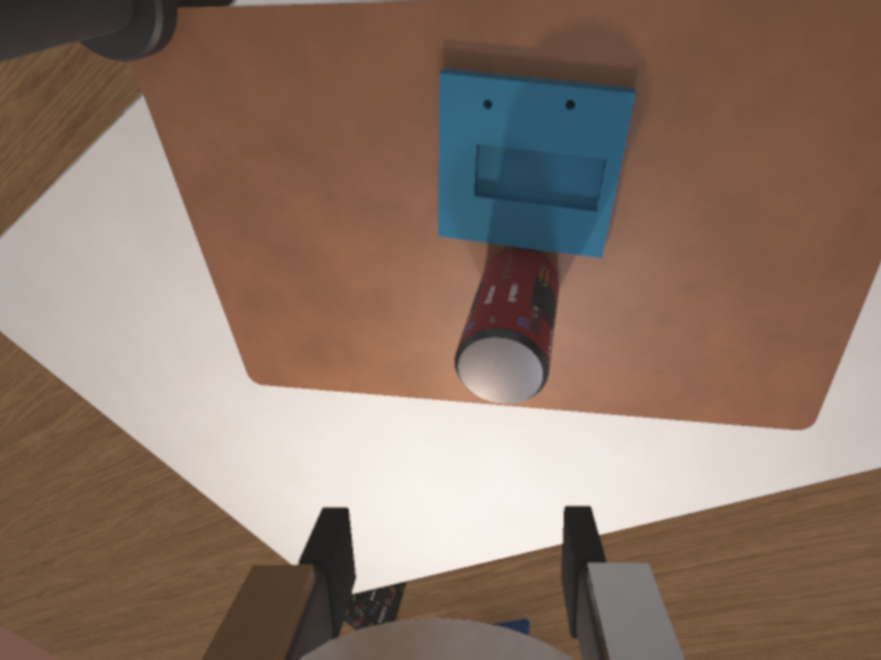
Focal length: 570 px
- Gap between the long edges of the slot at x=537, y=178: 4.0 centimeters
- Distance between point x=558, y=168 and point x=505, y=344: 14.2 centimeters
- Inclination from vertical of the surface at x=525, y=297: 0°
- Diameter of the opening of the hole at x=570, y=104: 0.7 centimeters
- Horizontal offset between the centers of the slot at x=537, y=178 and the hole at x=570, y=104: 5.6 centimeters
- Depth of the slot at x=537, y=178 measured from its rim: 1.0 centimeters
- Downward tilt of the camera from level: 51°
